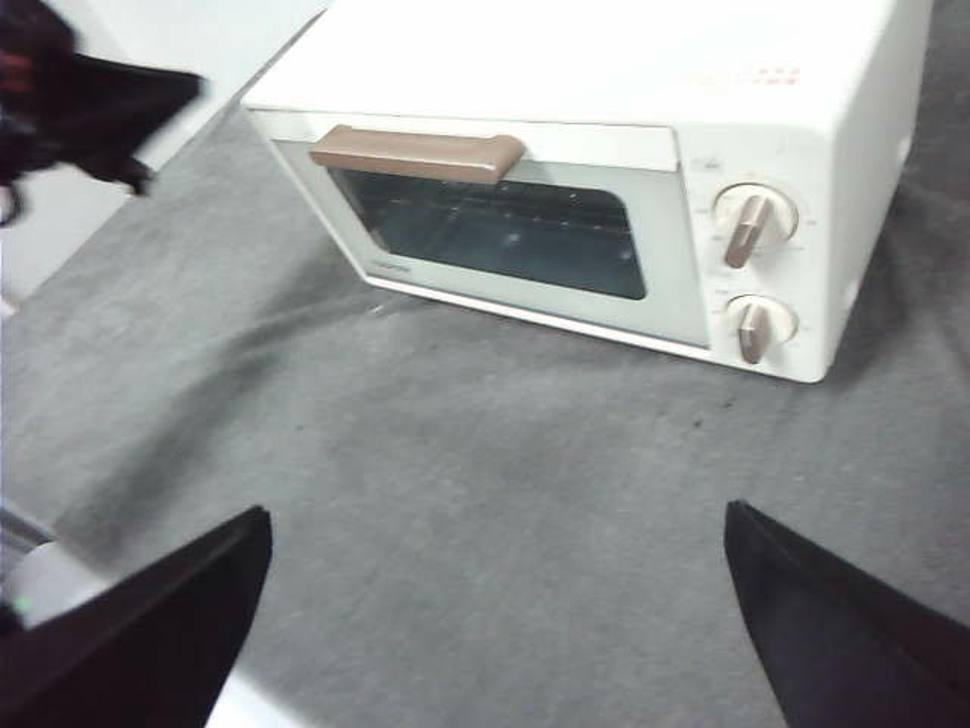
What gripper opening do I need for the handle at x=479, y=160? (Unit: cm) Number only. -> 2.4
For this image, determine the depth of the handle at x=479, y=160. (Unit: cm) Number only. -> 33.7
